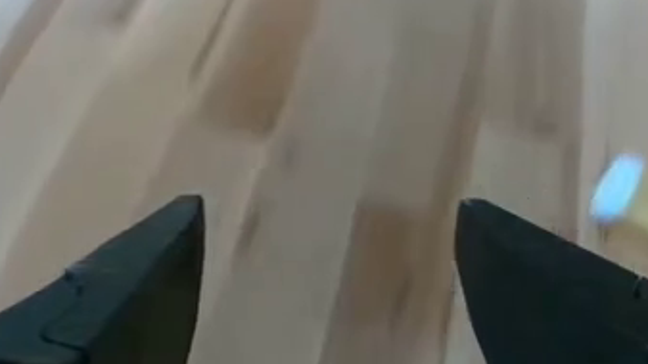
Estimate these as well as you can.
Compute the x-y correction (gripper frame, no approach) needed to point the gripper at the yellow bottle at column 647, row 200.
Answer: 13.7 cm to the right, then 6.2 cm down
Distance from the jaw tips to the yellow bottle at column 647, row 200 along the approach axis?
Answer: 13.1 cm
